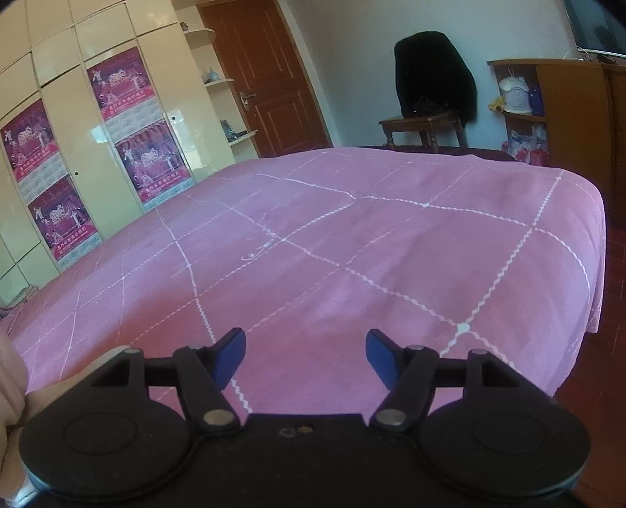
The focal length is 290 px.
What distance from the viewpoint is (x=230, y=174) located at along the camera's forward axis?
1.03m

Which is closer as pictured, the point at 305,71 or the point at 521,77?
the point at 521,77

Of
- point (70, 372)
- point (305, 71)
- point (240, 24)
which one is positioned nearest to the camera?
point (70, 372)

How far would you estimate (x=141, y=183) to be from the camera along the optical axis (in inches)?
65.17

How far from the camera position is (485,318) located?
0.561ft

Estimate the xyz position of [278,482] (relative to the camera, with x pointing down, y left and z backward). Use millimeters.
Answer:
(37, 5, -40)

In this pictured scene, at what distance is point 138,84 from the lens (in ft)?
4.63

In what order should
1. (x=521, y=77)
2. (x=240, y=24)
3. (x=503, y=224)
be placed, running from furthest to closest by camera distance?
(x=240, y=24)
(x=521, y=77)
(x=503, y=224)

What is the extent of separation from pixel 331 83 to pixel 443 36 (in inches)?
52.16

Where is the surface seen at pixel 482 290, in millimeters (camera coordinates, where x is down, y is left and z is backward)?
(17, -132, -194)

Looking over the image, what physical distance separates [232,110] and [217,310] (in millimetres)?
2434

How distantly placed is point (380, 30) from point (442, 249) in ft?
7.87

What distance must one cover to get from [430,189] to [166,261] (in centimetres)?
46.7

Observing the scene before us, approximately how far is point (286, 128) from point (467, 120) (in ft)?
5.45

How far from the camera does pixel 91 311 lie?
1.503ft

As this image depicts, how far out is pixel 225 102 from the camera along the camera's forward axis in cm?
213.1

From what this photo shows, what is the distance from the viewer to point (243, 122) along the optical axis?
7.594 feet

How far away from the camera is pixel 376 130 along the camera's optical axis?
2.41 metres

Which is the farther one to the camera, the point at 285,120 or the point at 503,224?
the point at 285,120

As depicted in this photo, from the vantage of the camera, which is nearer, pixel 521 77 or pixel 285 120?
pixel 521 77

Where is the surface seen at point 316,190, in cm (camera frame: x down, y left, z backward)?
(-14.1, -1.5, -52.2)

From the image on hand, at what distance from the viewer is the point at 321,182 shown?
0.55 metres

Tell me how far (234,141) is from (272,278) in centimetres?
202.9
